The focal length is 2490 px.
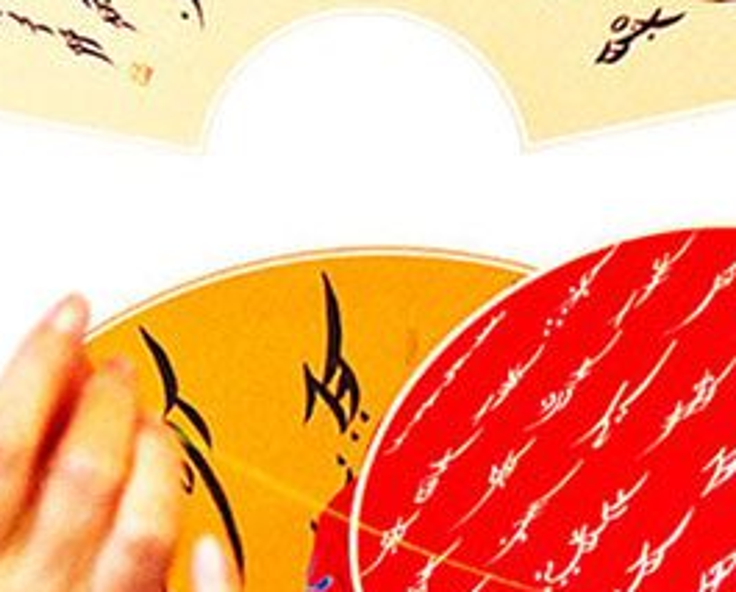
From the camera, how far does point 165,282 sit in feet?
6.11

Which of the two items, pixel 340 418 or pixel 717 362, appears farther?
pixel 340 418

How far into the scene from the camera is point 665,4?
6.07 feet

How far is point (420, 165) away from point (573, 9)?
16 cm

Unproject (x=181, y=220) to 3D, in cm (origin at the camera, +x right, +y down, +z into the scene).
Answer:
(-14, -6, 186)

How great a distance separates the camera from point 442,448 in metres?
1.33

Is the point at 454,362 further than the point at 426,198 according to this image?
No

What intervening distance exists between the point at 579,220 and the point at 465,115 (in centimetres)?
11

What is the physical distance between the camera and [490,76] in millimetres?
1847

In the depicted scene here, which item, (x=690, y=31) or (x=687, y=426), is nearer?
(x=687, y=426)

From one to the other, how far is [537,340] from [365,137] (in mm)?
527

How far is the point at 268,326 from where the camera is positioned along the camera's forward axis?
1860mm

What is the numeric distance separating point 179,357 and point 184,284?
2.1 inches

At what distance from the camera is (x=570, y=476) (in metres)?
1.30

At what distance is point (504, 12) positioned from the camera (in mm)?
1848

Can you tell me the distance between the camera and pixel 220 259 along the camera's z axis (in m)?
1.86

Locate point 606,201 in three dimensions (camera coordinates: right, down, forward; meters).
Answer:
(0.17, -0.07, 1.85)

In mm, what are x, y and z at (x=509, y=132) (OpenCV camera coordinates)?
(104, -120, 1847)

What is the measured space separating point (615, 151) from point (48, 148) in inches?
16.5

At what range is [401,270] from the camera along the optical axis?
1.85 metres

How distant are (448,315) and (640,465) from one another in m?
0.56
